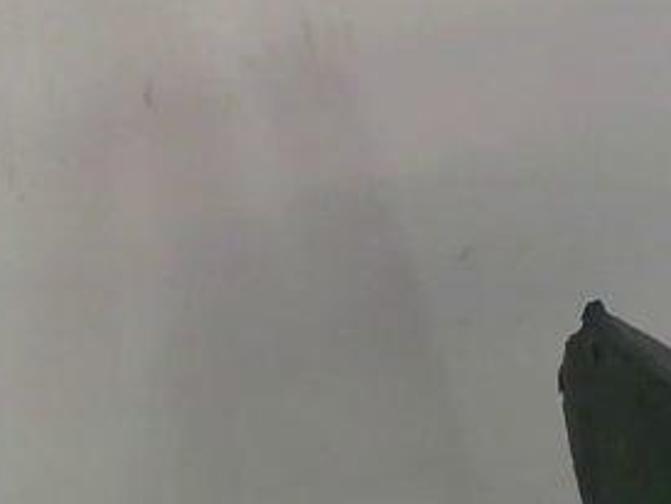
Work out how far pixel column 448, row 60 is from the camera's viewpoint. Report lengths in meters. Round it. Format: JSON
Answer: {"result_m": 0.30}
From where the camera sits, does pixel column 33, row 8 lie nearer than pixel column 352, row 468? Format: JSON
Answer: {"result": false}
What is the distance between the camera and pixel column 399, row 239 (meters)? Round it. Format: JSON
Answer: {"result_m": 0.27}
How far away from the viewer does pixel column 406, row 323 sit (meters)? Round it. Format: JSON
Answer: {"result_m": 0.25}
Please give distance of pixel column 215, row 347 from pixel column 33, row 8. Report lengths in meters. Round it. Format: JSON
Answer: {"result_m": 0.14}
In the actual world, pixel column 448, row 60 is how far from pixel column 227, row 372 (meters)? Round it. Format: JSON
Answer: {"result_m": 0.11}
